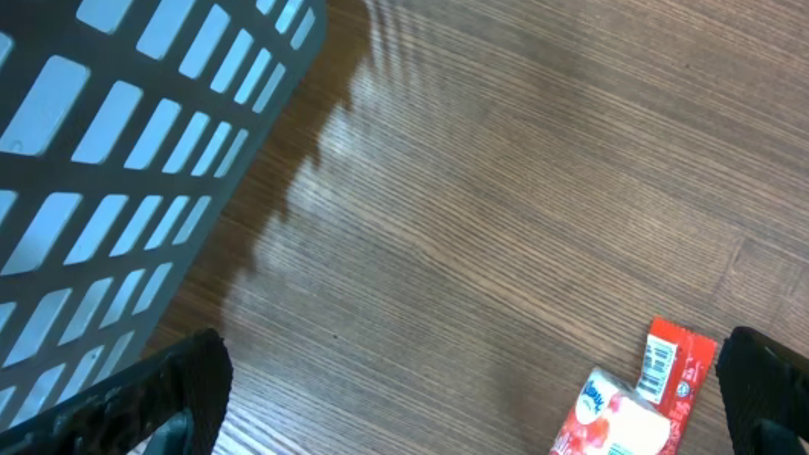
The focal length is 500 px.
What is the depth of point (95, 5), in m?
0.120
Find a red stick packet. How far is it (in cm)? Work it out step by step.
Pixel: (681, 350)
Opposite edges: (641, 378), (694, 399)
Span in pixels = √((694 − 641)² + (399 − 378)²) = 57 px
Actual span ≈ 3.0 cm
Distance from the camera = focal length × actual span / span in pixels = 500 × 3.0 / 57 = 26.3 cm
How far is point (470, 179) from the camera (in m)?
0.287
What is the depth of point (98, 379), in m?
0.228
